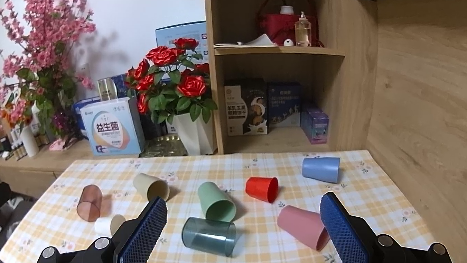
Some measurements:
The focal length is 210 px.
| estimated width of the blue cup located at column 324, row 169 | 6.4 cm |
| farthest of the beige cup located at column 150, row 187 and the blue-white box located at column 111, row 123 | the blue-white box |
| the blue cup located at column 324, row 169 distance from lens | 55.0 cm |
